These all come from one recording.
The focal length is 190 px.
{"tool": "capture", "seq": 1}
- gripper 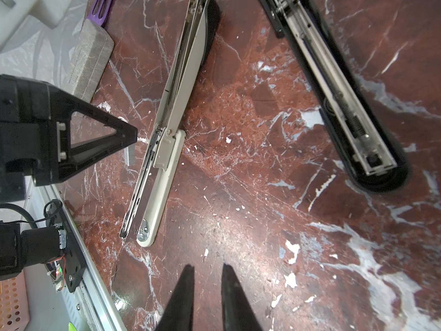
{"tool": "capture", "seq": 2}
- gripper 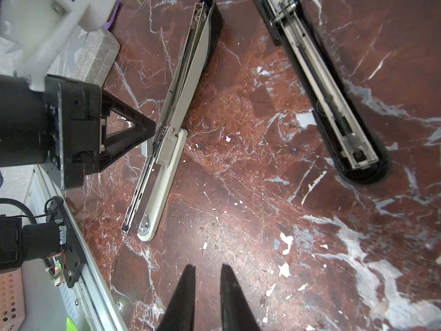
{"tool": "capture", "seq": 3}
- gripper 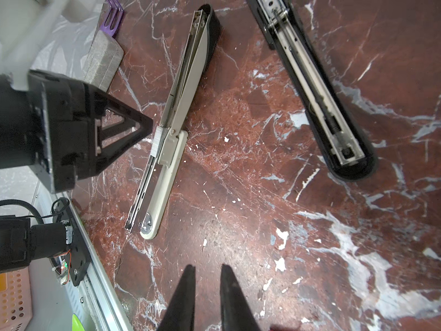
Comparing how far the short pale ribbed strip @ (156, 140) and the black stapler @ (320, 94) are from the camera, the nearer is the black stapler.
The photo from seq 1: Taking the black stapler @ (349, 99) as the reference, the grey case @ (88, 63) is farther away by 19.1 cm.
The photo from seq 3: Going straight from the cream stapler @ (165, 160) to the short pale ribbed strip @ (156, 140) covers 2.7 cm.
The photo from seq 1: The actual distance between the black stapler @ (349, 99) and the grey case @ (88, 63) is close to 39.3 cm.
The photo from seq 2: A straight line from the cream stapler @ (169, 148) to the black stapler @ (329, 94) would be 16.7 cm long.
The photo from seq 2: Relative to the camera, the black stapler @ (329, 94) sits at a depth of 13.9 cm.
